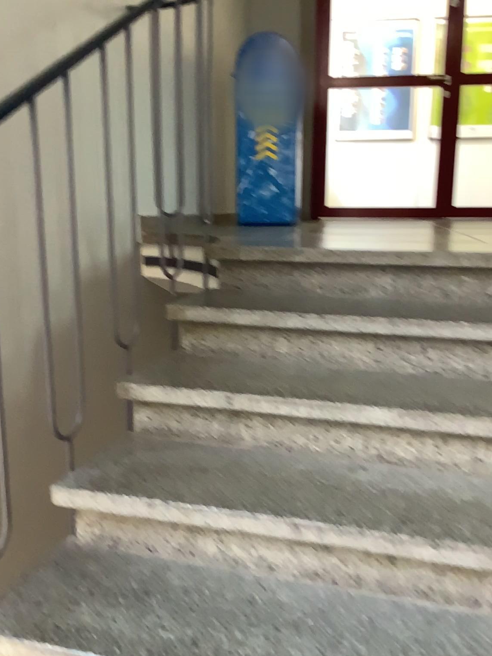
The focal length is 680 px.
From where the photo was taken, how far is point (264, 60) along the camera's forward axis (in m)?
4.04

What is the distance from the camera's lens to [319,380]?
1832 millimetres

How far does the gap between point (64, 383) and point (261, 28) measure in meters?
3.24

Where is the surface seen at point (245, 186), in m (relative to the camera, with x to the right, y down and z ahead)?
(0.00, -0.89, 4.31)

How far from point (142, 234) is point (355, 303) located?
84 centimetres

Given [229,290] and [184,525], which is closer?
[184,525]

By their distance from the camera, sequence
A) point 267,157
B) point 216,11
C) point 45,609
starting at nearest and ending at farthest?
point 45,609
point 267,157
point 216,11

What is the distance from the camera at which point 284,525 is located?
142 cm

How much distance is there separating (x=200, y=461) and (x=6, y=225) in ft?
3.00

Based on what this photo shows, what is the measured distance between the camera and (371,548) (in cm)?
139

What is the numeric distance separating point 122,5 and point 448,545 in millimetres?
2386

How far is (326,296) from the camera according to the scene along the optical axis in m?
2.18

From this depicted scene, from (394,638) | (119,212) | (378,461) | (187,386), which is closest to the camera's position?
(394,638)

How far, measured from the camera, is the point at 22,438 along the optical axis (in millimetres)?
2114

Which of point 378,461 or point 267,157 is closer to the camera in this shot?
point 378,461

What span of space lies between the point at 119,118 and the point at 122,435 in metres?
1.44

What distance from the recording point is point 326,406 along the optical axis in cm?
169

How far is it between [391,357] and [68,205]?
1.10 metres

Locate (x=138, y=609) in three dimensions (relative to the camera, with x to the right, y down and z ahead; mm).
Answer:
(-214, 564, 1363)

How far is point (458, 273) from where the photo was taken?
213cm

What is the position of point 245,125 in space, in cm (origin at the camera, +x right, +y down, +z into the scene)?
(0, -124, 422)

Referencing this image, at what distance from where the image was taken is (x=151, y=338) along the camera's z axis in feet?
9.35
